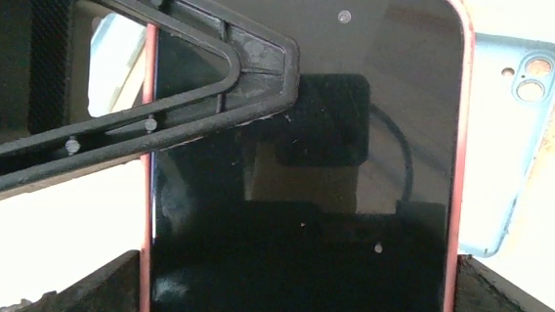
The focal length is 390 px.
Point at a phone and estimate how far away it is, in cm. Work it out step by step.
Location: (302, 238)
Edges: (148, 174), (462, 193)
Apparent size = √((462 − 148)² + (193 − 174)²) = 315 px
True size ≈ 7.0 cm
Depth = focal length × true size ÷ apparent size = 390 × 7.0 ÷ 315 = 8.7 cm
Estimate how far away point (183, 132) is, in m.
0.08
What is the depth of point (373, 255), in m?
0.08
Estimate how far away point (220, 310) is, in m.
0.09
